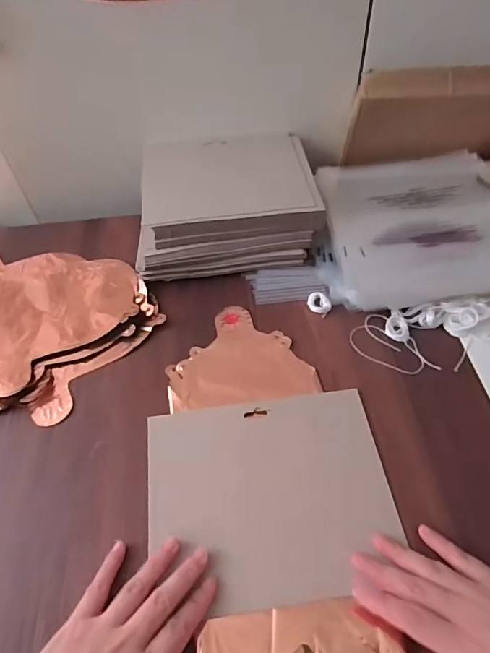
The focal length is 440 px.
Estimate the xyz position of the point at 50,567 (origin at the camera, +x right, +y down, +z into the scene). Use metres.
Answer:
(-0.153, 0.189, 0.346)

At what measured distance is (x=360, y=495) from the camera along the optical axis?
366 mm

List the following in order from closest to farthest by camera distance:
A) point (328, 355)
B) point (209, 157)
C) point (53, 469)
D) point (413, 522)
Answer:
point (413, 522) → point (53, 469) → point (328, 355) → point (209, 157)

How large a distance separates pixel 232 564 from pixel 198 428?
115 mm

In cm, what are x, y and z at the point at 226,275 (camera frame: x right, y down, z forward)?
(-2.2, -6.1, 53.1)

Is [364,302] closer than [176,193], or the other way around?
[364,302]

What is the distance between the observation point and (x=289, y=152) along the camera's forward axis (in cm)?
56.7

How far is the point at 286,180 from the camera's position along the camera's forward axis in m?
0.532

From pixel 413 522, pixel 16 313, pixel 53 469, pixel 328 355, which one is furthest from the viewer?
pixel 16 313

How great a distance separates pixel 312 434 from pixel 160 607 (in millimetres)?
181

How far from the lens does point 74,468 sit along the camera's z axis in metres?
0.394

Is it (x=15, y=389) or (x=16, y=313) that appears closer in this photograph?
(x=15, y=389)

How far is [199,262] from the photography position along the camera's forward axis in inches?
20.33

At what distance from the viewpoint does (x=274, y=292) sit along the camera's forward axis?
509 millimetres

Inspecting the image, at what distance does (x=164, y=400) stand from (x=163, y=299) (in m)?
0.133

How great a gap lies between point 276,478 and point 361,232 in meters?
0.284

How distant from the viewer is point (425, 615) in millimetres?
286

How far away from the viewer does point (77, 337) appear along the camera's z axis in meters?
0.476

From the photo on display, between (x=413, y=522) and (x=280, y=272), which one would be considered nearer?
(x=413, y=522)

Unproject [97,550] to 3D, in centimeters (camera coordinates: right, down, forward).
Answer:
(-11.8, 17.8, 35.0)

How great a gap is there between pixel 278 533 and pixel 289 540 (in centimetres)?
1.0

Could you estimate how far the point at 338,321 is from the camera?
481 millimetres

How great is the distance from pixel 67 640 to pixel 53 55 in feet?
1.917
